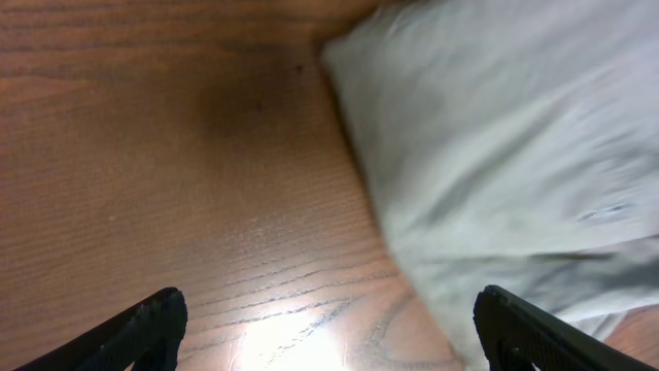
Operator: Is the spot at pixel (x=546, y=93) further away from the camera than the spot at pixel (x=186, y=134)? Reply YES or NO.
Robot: YES
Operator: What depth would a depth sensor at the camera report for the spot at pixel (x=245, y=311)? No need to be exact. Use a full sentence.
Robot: The picture puts the spot at pixel (x=245, y=311) at a depth of 0.22 m.
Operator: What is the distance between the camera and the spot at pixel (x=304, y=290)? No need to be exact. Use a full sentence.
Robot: Along the camera's viewing axis, the spot at pixel (x=304, y=290) is 0.23 m out.
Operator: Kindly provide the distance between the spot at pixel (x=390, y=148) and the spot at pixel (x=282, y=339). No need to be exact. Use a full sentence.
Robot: Going straight from the spot at pixel (x=390, y=148) to the spot at pixel (x=282, y=339) covers 0.15 m.
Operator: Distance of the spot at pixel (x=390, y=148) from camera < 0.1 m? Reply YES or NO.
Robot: NO
